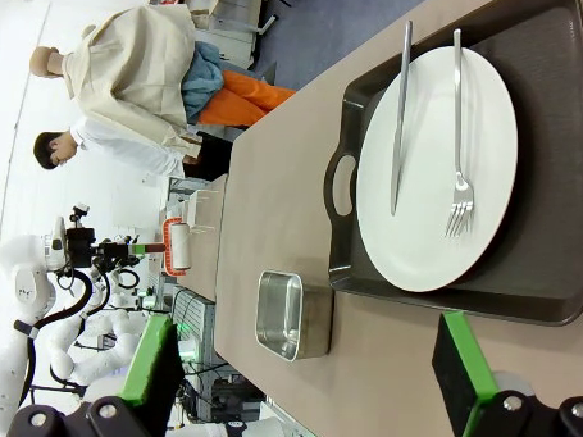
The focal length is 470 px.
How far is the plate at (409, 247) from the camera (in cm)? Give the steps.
Real size ≈ 25.3 cm
Opposite edges: (421, 291), (452, 48)
Size in pixels = sqrt((452 - 421)^2 + (291 - 48)^2) = 245 px
Distance = focal length * real size / size in pixels = 470 * 25.3 / 245 = 48.5 cm
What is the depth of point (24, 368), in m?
0.782
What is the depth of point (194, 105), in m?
2.066
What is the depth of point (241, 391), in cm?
241.4
